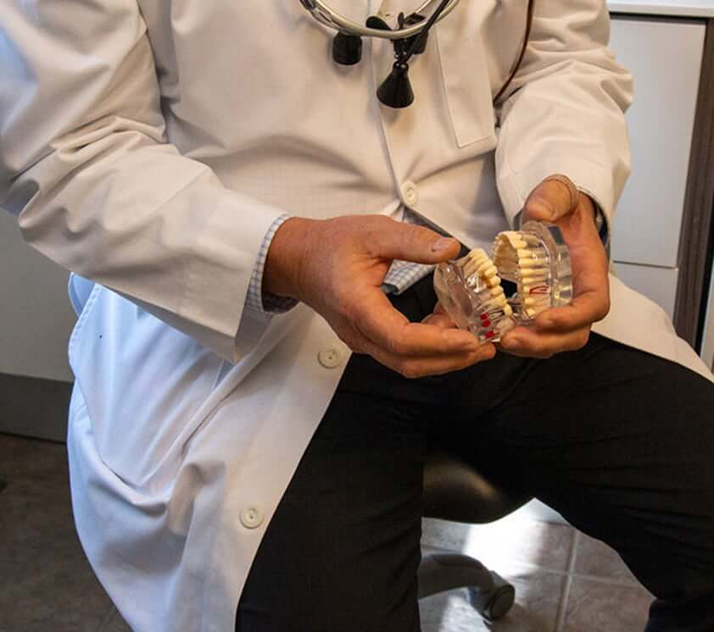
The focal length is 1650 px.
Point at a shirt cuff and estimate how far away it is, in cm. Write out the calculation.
Pixel: (255, 291)
Edges: (263, 322), (280, 215)
Size in pixels = sqrt((280 - 263)**2 + (322 - 215)**2) = 108 px
Physical size ~ 7.5 cm
Depth = focal length * physical size / size in pixels = 1650 * 7.5 / 108 = 114.6 cm
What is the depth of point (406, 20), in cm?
117.5
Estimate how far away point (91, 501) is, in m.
1.227
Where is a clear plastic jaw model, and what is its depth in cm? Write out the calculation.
Pixel: (515, 266)
Edges: (446, 310), (566, 252)
Size in pixels = sqrt((566 - 446)**2 + (310 - 252)**2) = 133 px
Physical size ~ 9.0 cm
Depth = focal length * physical size / size in pixels = 1650 * 9.0 / 133 = 111.7 cm
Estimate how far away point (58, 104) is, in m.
1.133
